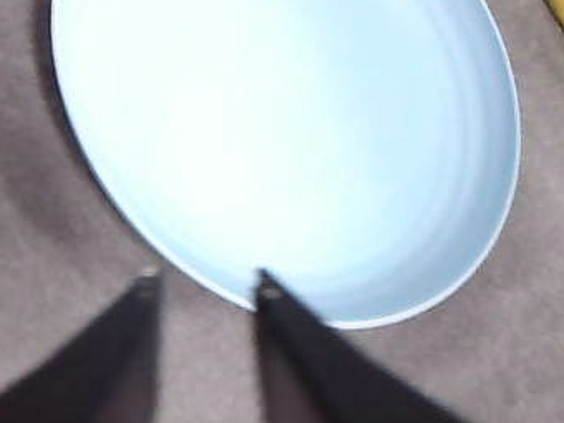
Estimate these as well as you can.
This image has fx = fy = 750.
farther from viewpoint point column 42, row 405 vs point column 408, row 359 - Point column 408, row 359
measured distance point column 42, row 405 to point column 478, row 397 - 26 centimetres
distance from camera to point column 359, row 95 - 32 centimetres
point column 437, row 279 vs point column 151, row 388 farther - Point column 437, row 279
distance camera to point column 148, row 5 - 28 centimetres
point column 478, row 397 z-depth - 32 centimetres
